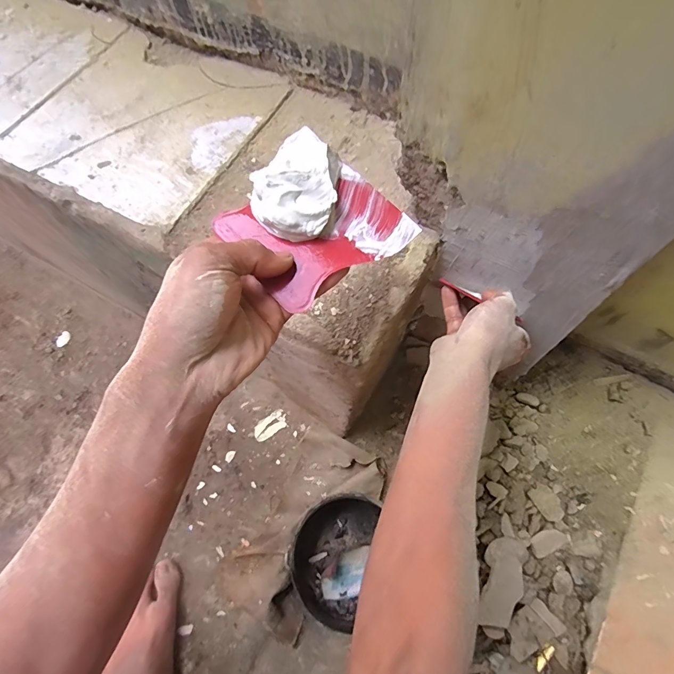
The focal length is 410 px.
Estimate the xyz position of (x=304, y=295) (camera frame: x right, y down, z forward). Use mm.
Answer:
(-23, -29, 287)

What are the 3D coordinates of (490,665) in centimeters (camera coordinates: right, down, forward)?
(22.0, 47.3, 58.6)

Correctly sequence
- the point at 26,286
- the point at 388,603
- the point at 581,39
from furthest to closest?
the point at 26,286
the point at 388,603
the point at 581,39

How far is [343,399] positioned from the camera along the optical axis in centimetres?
52.3

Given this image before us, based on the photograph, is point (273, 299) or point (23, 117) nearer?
point (273, 299)

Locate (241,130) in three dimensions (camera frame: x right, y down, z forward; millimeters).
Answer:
(-128, -276, 546)

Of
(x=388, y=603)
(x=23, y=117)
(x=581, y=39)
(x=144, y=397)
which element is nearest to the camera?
(x=144, y=397)

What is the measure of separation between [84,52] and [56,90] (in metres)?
0.085

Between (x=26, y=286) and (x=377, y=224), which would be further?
(x=26, y=286)

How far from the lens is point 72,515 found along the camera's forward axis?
0.794 feet

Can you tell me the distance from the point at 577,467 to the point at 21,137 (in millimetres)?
969

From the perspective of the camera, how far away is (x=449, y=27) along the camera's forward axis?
292 mm

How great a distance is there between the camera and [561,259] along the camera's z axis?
421 millimetres

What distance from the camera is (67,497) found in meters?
0.244

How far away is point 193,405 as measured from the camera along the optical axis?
0.814ft

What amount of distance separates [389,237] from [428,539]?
0.776 feet

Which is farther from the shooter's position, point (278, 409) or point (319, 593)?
point (278, 409)

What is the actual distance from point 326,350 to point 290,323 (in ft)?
0.162

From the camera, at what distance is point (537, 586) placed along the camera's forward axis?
614mm

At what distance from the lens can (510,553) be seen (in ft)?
1.985

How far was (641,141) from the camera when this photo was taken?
29.4 cm

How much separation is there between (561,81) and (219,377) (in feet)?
1.015

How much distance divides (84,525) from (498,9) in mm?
416
